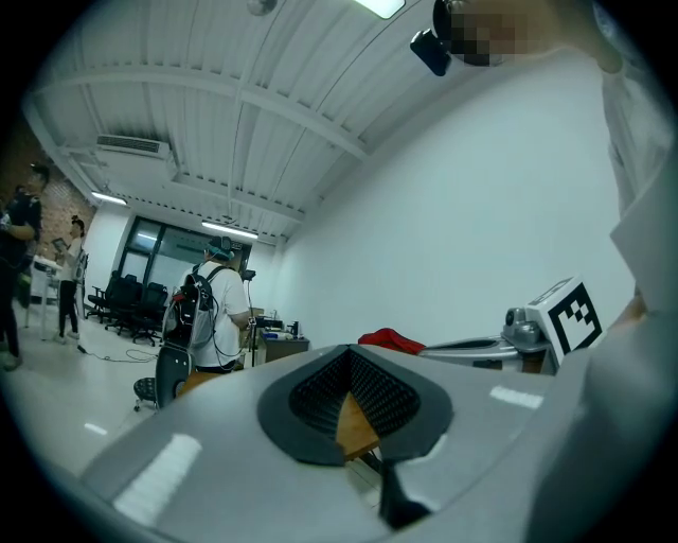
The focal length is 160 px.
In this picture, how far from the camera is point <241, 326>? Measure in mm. 903 mm
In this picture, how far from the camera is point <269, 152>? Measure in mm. 1677 mm
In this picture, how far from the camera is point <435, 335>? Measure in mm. 680 mm
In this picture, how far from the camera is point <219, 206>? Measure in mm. 2712 mm
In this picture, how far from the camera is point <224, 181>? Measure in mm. 2103 mm
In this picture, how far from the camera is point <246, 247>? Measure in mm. 3811 mm
